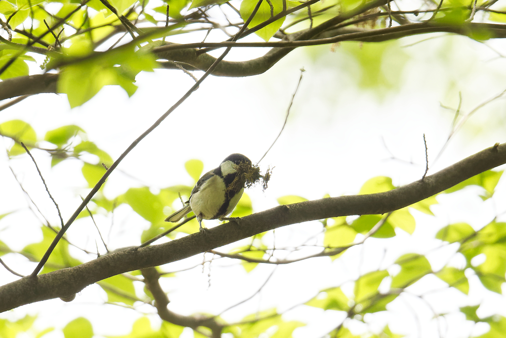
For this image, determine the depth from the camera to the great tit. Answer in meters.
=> 0.612m
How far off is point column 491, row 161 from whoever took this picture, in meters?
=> 0.490m
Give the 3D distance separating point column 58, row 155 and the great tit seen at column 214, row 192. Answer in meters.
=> 0.207m
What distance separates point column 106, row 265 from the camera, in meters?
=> 0.437m
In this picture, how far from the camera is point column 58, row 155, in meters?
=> 0.505m
